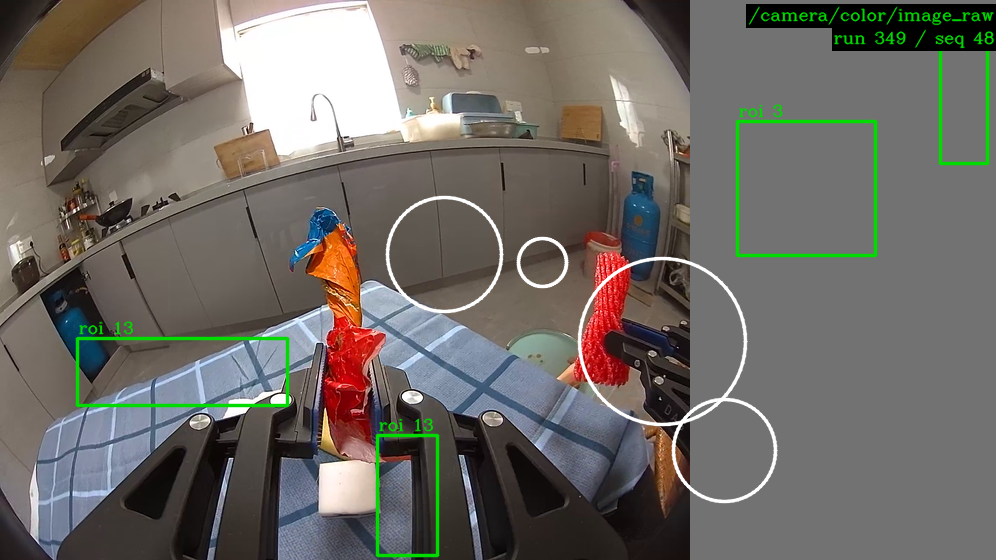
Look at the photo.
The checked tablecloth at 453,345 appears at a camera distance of 0.352 m.
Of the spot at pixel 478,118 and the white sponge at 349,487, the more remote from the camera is the spot at pixel 478,118.
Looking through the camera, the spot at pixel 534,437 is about 0.187 m away.
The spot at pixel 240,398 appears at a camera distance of 0.331 m.
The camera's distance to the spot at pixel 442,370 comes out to 0.318 m.
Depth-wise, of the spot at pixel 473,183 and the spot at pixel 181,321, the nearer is the spot at pixel 473,183.
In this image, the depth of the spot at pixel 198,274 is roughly 1.214 m.
